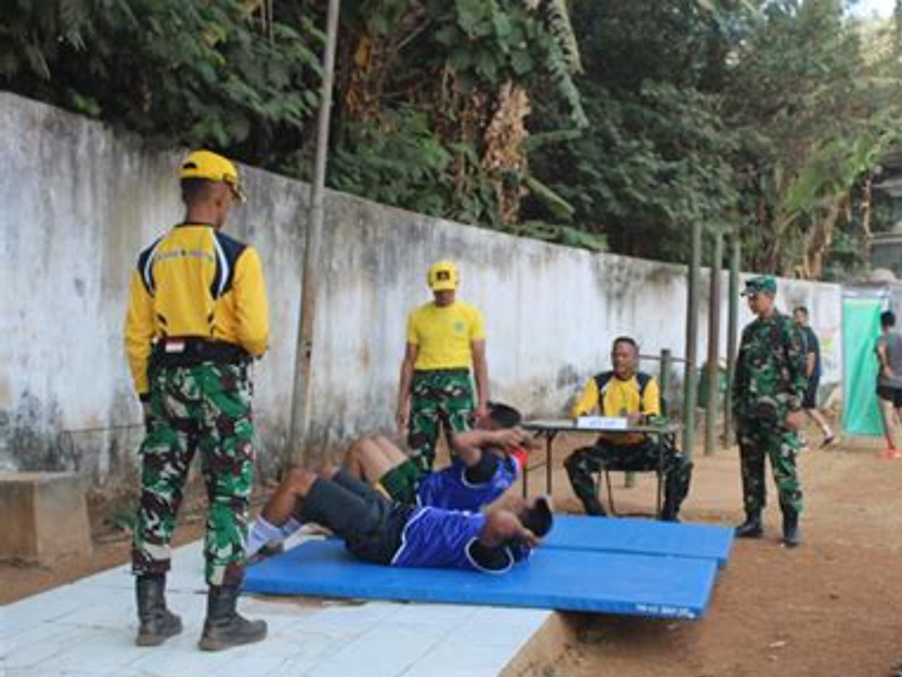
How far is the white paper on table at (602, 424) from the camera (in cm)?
727.7
